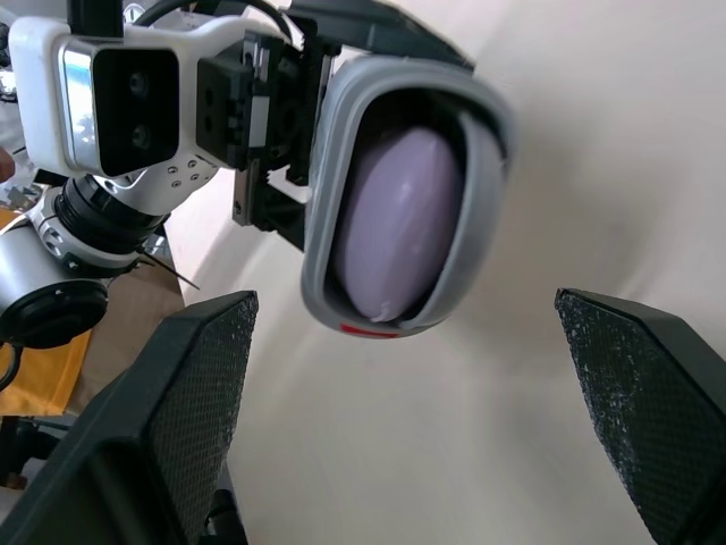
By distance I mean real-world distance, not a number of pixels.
dist the point at (186, 140) to the point at (611, 278):
15.9 centimetres
distance from camera to the point at (611, 278):
12.8 centimetres
camera depth of the point at (186, 140):
17.5 centimetres
estimated 3D distance, the point at (636, 368) to the point at (457, 211):
4.3 centimetres
